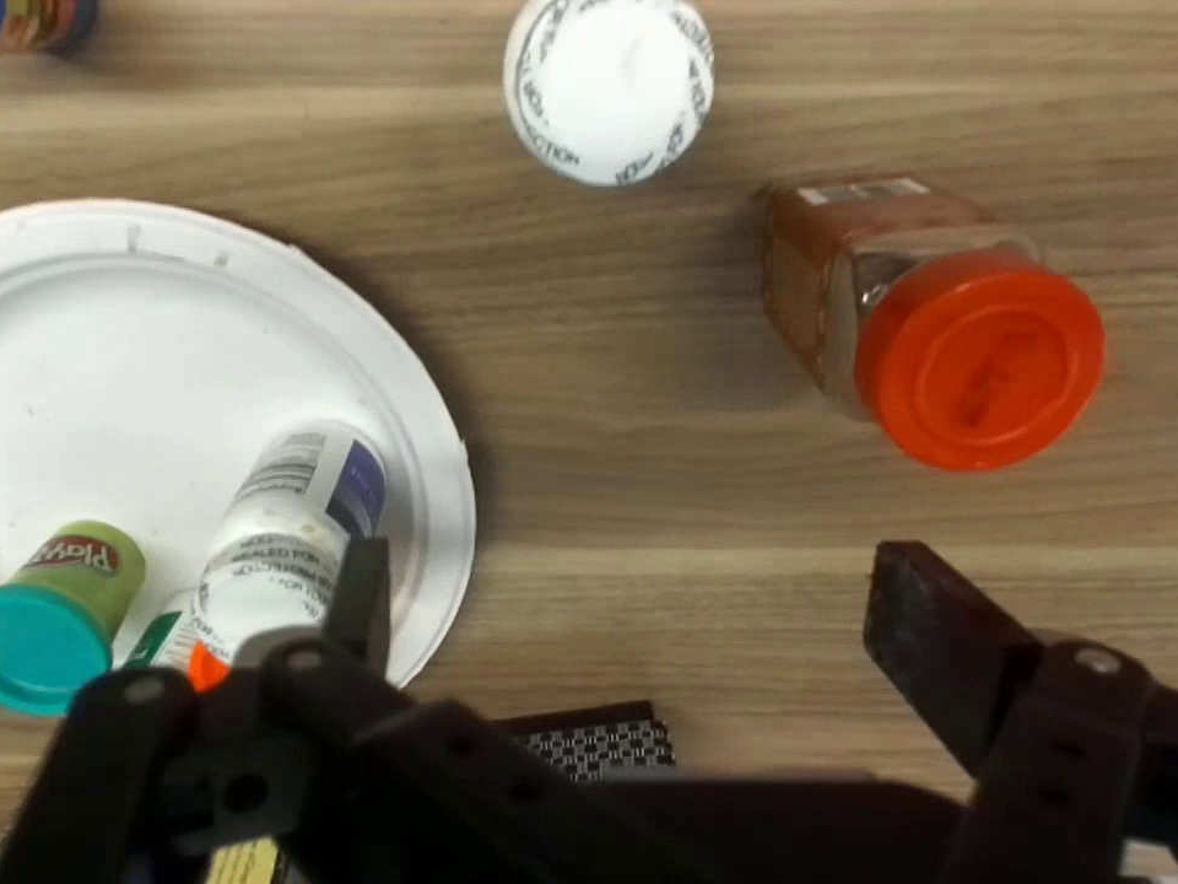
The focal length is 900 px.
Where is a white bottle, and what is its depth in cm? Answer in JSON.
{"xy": [609, 59], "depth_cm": 17.9}
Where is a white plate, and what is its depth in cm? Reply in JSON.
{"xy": [101, 341], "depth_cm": 30.1}
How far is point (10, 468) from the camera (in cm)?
32.8
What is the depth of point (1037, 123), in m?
0.259
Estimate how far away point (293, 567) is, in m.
0.246
